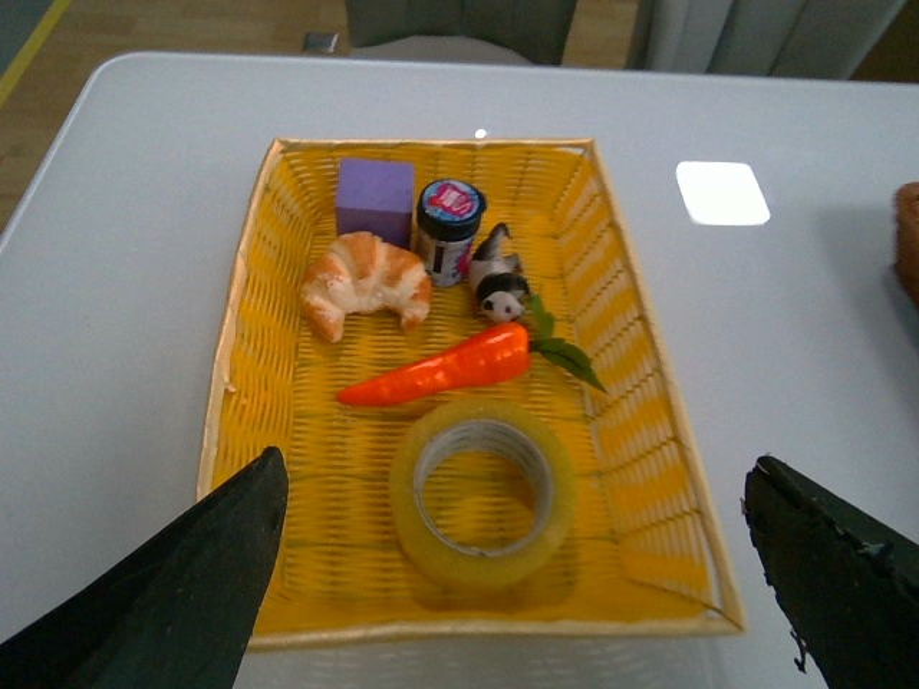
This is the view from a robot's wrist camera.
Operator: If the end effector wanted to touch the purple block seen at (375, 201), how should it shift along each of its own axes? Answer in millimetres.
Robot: left 71 / down 47 / forward 349
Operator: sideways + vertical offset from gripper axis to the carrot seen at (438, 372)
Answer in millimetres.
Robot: left 22 / down 141
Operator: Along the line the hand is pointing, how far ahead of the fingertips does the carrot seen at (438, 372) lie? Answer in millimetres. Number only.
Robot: 258
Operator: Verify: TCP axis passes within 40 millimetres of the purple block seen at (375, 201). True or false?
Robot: False.
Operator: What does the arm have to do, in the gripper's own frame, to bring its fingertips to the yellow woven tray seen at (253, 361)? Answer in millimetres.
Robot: left 143 / down 122 / forward 243
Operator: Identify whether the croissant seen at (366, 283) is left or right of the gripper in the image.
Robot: left
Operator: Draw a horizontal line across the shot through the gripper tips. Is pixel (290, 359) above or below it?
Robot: Above.
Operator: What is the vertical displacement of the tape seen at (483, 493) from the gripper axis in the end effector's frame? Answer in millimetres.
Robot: down 203
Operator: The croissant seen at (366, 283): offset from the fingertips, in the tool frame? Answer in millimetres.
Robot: left 75 / down 97 / forward 310
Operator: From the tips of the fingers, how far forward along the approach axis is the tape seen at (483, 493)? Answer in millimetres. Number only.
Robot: 206
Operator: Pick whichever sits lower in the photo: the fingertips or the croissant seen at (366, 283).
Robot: The fingertips.
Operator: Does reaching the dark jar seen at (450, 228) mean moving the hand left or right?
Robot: left
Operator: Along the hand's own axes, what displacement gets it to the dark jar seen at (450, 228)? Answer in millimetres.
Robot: left 14 / down 57 / forward 313
